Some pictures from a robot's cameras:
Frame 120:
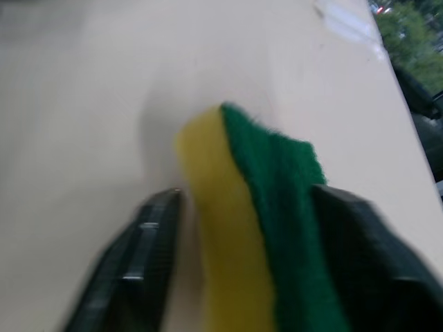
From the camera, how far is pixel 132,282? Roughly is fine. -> Approximately 0.06 m
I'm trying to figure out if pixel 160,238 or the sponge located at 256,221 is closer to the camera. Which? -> Pixel 160,238
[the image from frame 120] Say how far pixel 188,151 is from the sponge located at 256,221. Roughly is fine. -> Approximately 0.04 m
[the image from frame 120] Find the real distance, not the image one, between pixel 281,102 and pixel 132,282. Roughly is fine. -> Approximately 0.15 m
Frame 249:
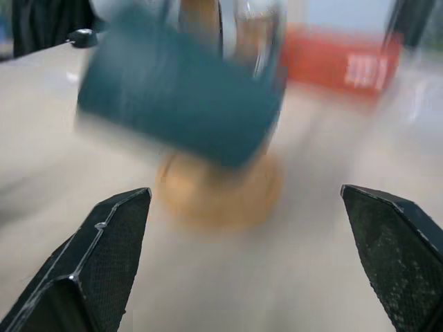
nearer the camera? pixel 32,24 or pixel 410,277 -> Pixel 410,277
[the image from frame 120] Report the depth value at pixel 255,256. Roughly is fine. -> Approximately 0.09 m
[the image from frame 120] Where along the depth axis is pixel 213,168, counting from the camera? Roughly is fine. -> Approximately 0.10 m
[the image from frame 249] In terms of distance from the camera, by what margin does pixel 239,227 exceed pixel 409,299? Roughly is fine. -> Approximately 0.16 m
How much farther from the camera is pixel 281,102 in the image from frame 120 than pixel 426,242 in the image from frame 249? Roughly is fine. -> 0.12 m
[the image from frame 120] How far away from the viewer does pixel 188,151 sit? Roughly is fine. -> Approximately 0.11 m
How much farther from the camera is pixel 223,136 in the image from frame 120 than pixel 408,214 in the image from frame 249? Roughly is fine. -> 0.04 m
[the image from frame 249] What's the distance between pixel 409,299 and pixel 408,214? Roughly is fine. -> Approximately 0.02 m
